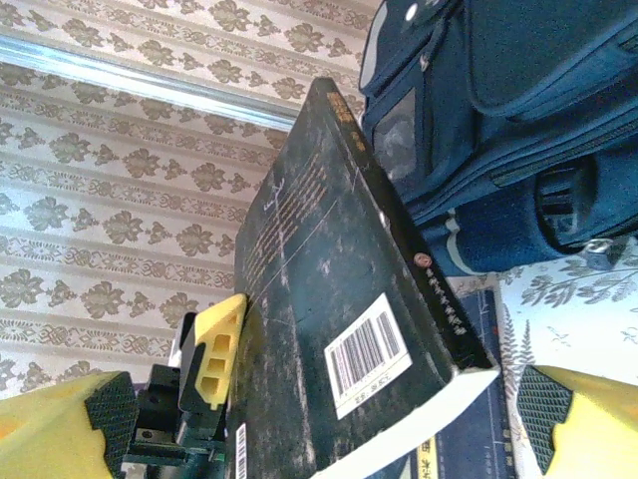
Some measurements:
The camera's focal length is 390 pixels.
1. Distance from camera: which is greater, the spot at x=4, y=293 or the spot at x=530, y=224?
the spot at x=4, y=293
2. closer one? the spot at x=556, y=156 / the spot at x=377, y=287
the spot at x=377, y=287
3. Find the real distance, not the image one, between the spot at x=4, y=293 and the spot at x=556, y=156.
approximately 82.6 centimeters
4. Depth reading at the spot at x=41, y=258?
approximately 69.4 centimeters
5. How far does the camera sit from the spot at x=395, y=296?
approximately 12.4 centimeters
6. Estimate how far the spot at x=41, y=258 lies from the spot at x=518, y=341 in the physical scene.
approximately 77.0 centimeters
